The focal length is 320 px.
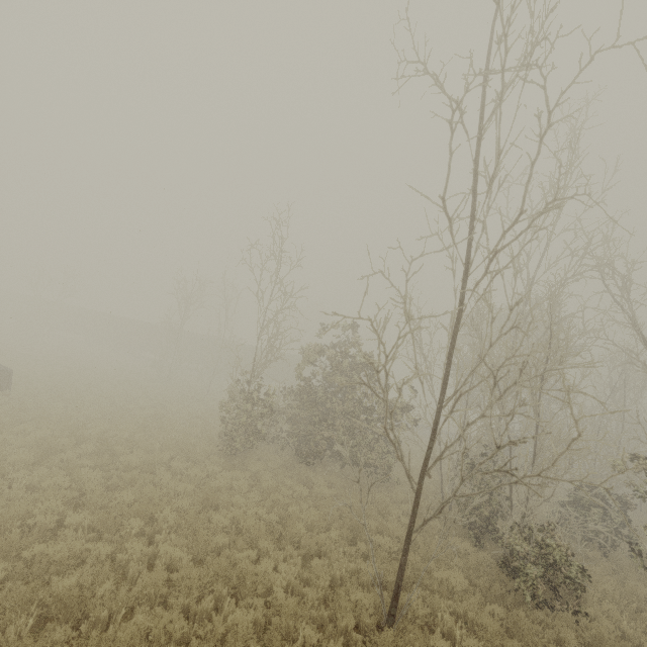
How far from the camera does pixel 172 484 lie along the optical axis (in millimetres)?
10031

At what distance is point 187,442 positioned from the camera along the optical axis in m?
14.5

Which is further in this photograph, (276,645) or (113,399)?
(113,399)

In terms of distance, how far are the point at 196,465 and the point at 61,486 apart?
434cm

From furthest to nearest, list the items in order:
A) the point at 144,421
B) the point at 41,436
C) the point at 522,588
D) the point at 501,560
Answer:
the point at 144,421, the point at 41,436, the point at 501,560, the point at 522,588

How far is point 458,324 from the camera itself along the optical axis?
6402 millimetres

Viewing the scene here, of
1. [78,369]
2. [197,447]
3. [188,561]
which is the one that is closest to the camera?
[188,561]

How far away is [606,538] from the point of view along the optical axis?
12.3 meters

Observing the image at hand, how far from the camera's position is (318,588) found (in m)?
7.11

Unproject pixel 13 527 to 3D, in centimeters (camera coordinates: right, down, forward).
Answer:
(-661, 435, 690)

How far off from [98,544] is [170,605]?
209 cm

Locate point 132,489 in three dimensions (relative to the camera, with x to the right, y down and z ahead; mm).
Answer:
(-5499, 4799, 9336)

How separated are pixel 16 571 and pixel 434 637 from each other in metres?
8.02

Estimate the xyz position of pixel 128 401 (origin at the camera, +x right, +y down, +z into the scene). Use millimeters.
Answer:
(-11749, 4730, 19531)

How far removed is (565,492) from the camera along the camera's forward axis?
20.9 m

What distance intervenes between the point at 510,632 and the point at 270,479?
8327 mm

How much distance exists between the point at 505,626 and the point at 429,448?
5.18 metres

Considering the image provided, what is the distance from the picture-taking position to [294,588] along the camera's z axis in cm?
707

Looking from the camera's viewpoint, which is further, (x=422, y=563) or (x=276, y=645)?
(x=422, y=563)

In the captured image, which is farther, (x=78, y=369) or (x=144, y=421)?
(x=78, y=369)

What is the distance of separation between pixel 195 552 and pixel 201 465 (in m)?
5.91

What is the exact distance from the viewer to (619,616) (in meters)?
8.38

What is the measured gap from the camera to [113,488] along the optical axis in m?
9.78
